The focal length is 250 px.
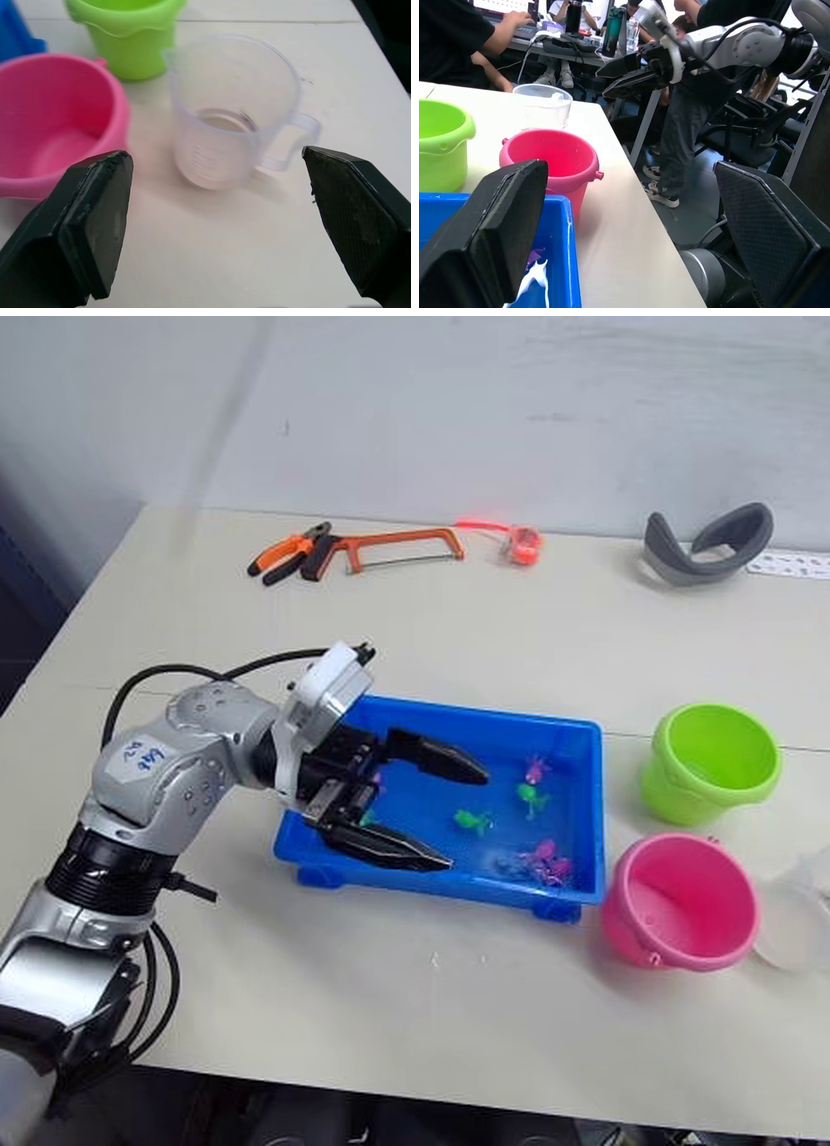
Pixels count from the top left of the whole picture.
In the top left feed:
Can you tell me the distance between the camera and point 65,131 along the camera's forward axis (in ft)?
0.755

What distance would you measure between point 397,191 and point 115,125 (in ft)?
0.507

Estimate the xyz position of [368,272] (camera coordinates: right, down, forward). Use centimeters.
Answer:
(4.2, 3.0, 6.4)

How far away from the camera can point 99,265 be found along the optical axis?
0.205 ft

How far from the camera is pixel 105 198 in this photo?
0.067m

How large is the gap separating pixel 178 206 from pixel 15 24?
0.221 meters

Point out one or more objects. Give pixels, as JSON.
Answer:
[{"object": "clear cup", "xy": [231, 122]}]

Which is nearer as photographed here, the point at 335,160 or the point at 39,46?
the point at 335,160

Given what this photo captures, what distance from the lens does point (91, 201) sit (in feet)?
0.200

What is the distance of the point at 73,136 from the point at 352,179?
232 mm

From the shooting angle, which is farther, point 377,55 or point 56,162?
point 377,55

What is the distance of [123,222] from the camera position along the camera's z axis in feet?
0.264

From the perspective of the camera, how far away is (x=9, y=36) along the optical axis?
22.4 cm

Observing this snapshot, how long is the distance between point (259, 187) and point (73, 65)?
0.595 feet

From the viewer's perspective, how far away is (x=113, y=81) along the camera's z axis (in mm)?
181

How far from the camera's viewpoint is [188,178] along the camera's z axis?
22.5 centimetres

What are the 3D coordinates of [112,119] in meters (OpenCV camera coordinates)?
(-0.063, -0.023, 0.171)

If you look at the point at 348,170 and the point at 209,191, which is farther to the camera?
the point at 209,191
